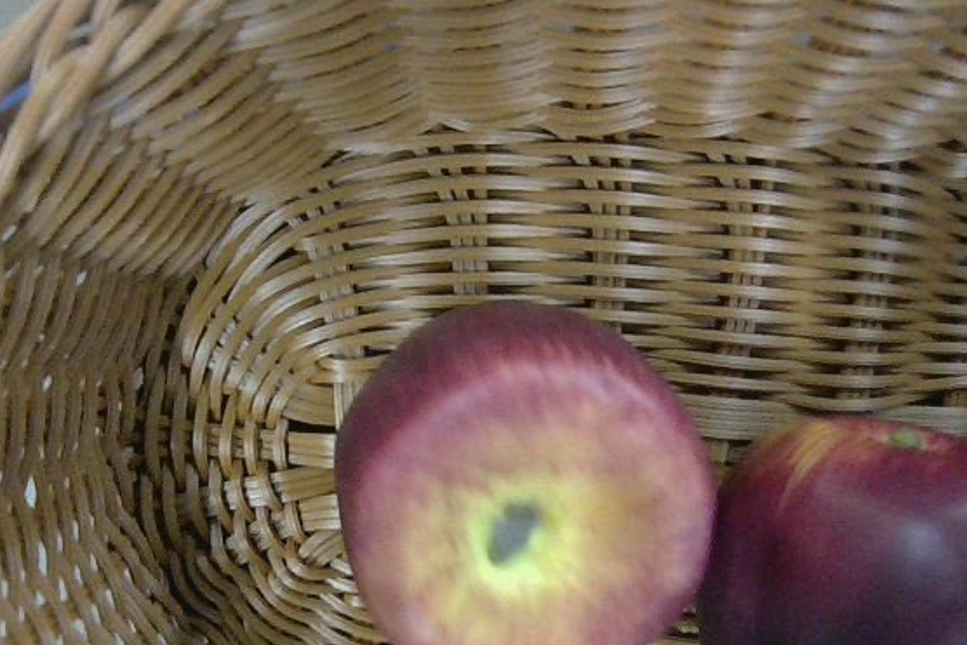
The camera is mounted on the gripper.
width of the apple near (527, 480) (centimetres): 7.1
